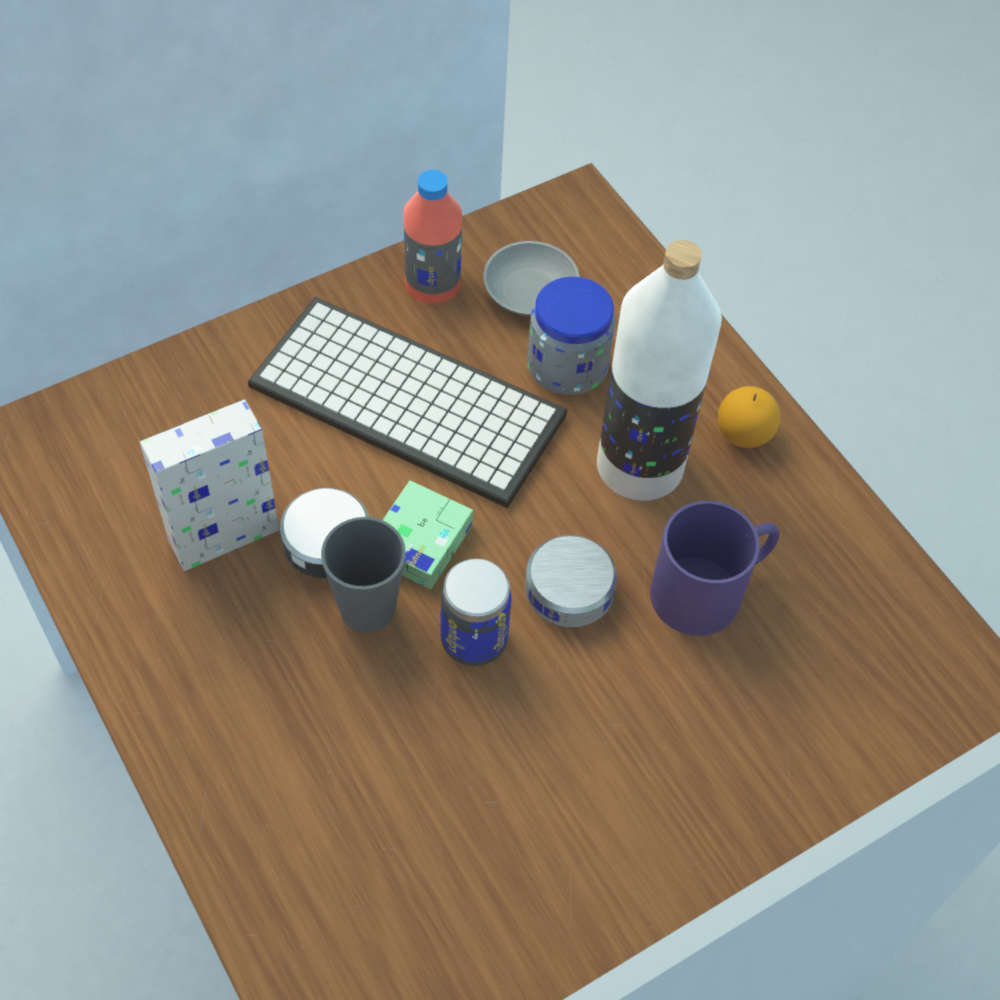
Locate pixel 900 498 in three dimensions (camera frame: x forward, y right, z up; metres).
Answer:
(2.601, 0.703, 0.003)

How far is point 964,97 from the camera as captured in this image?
3.164m

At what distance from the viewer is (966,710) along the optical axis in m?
1.354

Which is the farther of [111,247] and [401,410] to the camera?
[111,247]

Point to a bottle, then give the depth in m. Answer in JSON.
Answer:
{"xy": [658, 377], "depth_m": 1.299}

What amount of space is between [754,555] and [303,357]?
515mm

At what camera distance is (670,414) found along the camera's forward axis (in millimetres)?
1345

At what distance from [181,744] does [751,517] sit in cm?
58.5

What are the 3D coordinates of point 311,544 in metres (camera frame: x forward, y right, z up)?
(1.384, -0.176, -0.042)

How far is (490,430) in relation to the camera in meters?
1.487

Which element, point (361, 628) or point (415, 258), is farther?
point (415, 258)

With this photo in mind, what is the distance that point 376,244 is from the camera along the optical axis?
1956mm

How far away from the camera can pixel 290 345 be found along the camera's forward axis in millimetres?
1533

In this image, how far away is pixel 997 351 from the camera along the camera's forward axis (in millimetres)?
2789

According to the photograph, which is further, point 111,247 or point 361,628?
point 111,247

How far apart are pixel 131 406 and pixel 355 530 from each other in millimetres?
323

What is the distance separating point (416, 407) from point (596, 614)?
0.292m

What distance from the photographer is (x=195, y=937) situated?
2.144 metres
